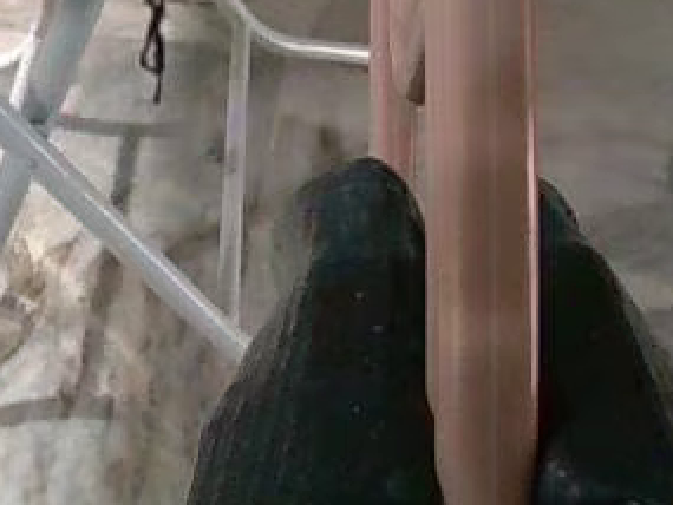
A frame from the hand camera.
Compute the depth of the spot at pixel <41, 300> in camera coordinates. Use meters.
The camera is 0.958 meters from the spot at pixel <41, 300>.
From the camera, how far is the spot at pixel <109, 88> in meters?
Approximately 1.145 meters.
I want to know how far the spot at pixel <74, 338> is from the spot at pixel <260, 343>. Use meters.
0.902 meters or so.
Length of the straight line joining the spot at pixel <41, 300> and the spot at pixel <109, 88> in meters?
It's about 0.308 meters.
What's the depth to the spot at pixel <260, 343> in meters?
Close to 0.069 meters.
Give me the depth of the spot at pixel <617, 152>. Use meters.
Depth: 1.099 meters.
